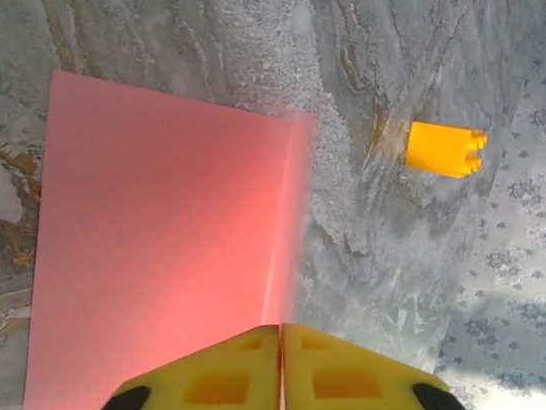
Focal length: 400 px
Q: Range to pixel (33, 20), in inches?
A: Its depth is about 3.5 inches.
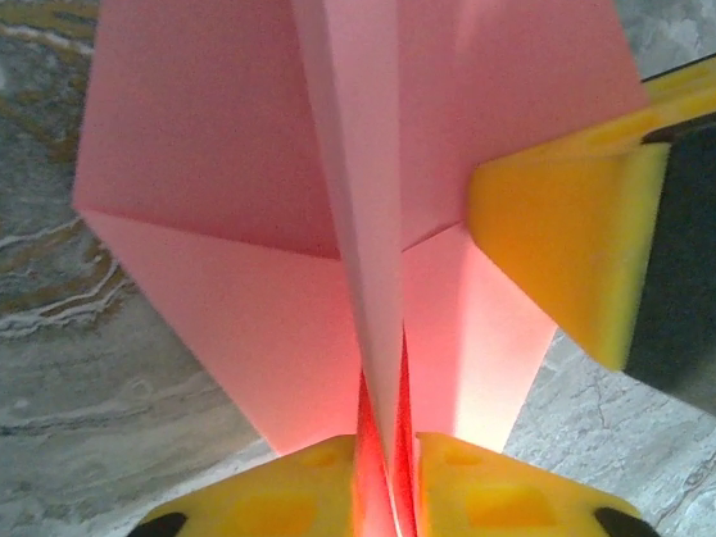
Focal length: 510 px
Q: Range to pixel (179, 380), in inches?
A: Its depth is about 3.6 inches.
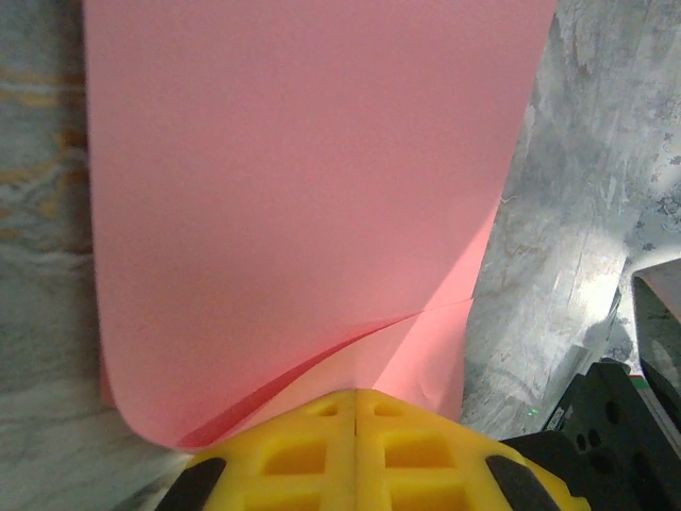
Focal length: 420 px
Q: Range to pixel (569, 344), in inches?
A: Its depth is about 13.3 inches.
